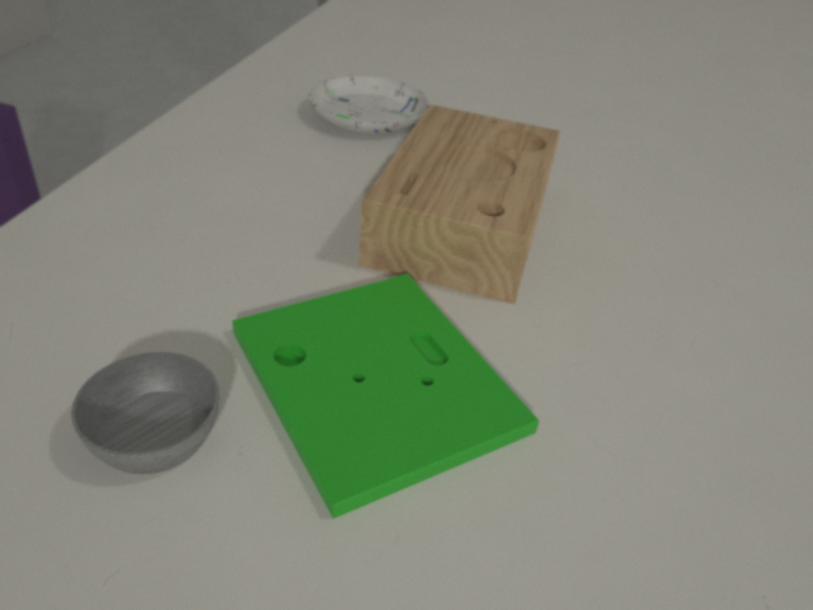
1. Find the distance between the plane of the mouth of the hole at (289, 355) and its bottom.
0.7 centimeters
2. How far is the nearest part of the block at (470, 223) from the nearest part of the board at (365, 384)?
0.8 centimeters
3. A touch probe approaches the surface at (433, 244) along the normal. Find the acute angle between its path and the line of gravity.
90 degrees
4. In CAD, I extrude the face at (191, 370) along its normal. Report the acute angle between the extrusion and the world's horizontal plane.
11 degrees
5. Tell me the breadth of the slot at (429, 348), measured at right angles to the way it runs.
1.1 centimeters
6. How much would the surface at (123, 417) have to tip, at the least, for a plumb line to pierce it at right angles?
0 degrees
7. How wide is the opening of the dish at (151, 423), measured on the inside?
5.5 centimeters
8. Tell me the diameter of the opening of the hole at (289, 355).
1.6 centimeters
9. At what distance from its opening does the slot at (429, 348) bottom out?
0.3 centimeters
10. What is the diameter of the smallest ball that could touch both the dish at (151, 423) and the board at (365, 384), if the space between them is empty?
2.4 centimeters
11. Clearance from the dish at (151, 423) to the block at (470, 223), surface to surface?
12.9 centimeters
